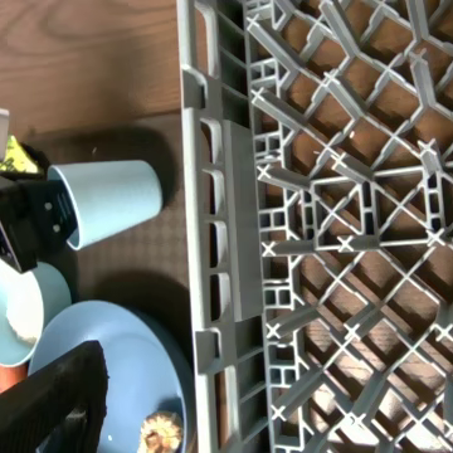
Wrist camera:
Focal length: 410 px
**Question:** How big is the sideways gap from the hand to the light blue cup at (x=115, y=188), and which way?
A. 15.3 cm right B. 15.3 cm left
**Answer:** B

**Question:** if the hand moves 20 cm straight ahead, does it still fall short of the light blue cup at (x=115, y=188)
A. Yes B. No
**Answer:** A

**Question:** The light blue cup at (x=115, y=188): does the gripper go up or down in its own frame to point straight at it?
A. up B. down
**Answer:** B

